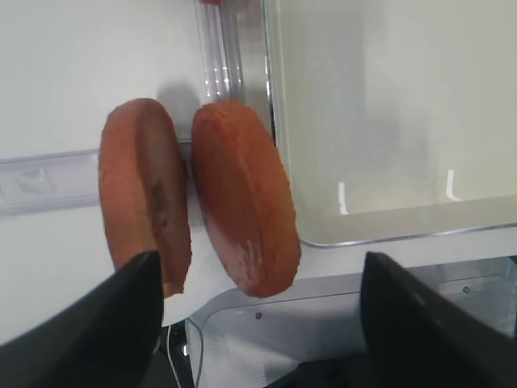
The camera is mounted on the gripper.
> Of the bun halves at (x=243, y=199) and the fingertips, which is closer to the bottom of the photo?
The fingertips are nearer the bottom of the photo than the bun halves at (x=243, y=199).
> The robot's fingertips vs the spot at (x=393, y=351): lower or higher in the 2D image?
In the 2D image, the robot's fingertips appear higher than the spot at (x=393, y=351).
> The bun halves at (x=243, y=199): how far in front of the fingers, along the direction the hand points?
I'd say 46 mm.
